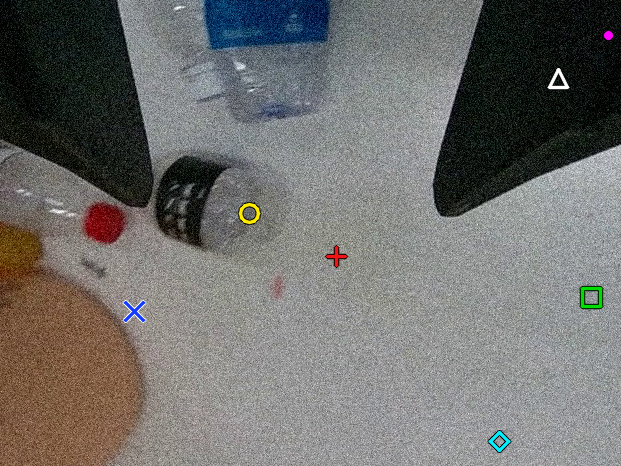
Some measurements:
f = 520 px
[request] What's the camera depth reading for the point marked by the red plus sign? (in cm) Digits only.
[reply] 37.9
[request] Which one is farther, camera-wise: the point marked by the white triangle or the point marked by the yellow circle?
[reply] point marked by the yellow circle
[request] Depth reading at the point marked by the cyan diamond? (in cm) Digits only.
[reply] 38.0
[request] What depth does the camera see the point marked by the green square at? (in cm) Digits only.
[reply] 33.7
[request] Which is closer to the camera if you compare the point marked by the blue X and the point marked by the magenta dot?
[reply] point marked by the magenta dot
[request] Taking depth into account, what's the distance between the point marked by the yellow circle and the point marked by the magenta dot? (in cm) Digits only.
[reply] 31.2
